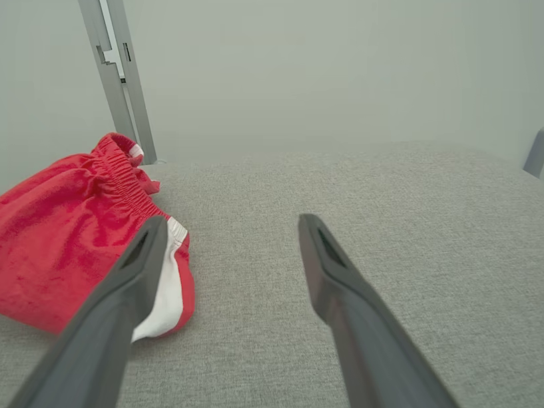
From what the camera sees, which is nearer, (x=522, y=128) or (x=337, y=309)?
(x=337, y=309)

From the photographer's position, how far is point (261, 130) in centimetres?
74.9

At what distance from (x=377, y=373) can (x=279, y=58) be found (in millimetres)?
692

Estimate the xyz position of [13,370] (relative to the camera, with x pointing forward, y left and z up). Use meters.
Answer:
(0.189, 0.167, -0.109)

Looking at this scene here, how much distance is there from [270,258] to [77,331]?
8.63 inches

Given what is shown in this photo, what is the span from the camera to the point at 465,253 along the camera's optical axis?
290 mm

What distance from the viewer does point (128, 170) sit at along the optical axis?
0.24 metres

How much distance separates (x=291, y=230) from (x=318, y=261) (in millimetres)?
217

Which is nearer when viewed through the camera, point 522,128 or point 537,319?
point 537,319

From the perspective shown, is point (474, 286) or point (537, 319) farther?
point (474, 286)

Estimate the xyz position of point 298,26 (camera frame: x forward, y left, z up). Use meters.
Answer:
(0.649, -0.052, 0.346)

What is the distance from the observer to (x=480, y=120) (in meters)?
0.82

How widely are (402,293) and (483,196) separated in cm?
18.2

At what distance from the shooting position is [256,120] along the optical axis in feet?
2.42

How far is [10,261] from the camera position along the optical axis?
0.18 meters

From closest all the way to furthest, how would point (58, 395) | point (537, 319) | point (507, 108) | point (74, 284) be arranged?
point (58, 395)
point (74, 284)
point (537, 319)
point (507, 108)

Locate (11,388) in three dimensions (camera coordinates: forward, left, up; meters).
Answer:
(0.180, 0.160, -0.116)

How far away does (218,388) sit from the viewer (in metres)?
0.19

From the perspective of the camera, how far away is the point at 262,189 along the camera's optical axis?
37.1 centimetres

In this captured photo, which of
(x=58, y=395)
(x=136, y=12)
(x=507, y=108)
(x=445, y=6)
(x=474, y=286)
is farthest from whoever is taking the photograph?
(x=507, y=108)

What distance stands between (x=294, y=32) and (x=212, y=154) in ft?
1.00

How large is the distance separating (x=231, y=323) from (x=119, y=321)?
0.547ft

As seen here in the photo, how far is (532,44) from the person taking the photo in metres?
0.74
